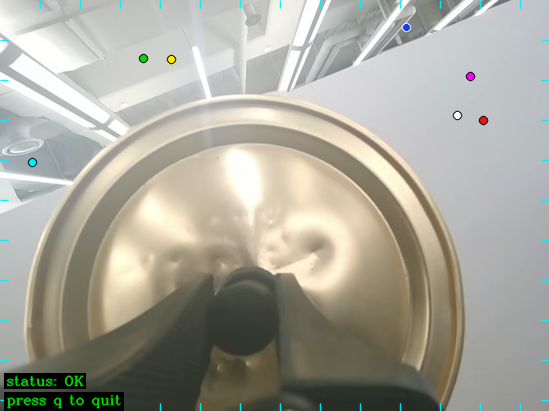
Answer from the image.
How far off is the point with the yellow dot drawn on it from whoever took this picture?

Around 2.56 meters

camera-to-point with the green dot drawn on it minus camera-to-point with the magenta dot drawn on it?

Around 2.05 meters

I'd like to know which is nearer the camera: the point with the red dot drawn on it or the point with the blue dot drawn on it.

The point with the red dot drawn on it

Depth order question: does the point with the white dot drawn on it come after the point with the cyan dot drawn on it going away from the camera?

No

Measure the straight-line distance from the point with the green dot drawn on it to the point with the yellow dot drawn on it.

Around 0.21 meters

